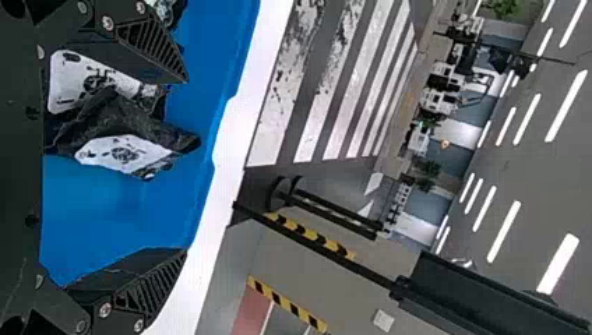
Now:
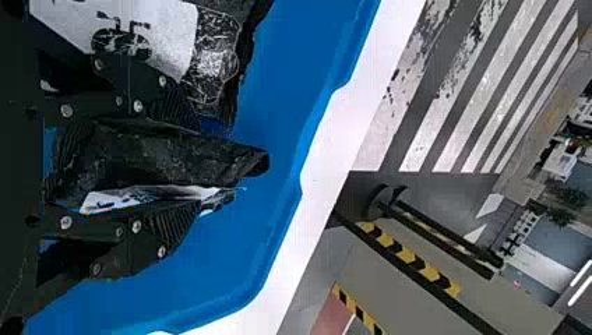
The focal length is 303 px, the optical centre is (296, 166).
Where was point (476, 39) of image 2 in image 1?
[342, 43]
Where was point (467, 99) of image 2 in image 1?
[342, 94]
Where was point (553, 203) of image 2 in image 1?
[418, 174]
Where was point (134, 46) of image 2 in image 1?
[107, 83]
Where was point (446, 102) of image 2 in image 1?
[326, 97]
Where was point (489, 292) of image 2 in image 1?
[377, 251]
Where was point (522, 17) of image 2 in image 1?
[375, 25]
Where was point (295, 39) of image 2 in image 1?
[198, 68]
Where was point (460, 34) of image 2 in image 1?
[328, 39]
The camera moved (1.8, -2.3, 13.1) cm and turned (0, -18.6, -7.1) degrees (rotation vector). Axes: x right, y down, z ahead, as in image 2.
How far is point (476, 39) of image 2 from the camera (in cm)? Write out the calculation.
Match in image 1: (342, 43)
Lens distortion: small
Corrected for the turn = (342, 43) rotated by (0, 18.6, 7.1) degrees = (469, 42)
Disparity in x = 469 − 476 = -7 px, too small to triangulate
Depth ≈ 222.7 cm
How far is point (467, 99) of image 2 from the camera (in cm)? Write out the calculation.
Match in image 1: (342, 94)
Lens distortion: small
Corrected for the turn = (342, 94) rotated by (0, 18.6, 7.1) degrees = (462, 99)
Disparity in x = 462 − 467 = -5 px, too small to triangulate
Depth ≈ 265.9 cm
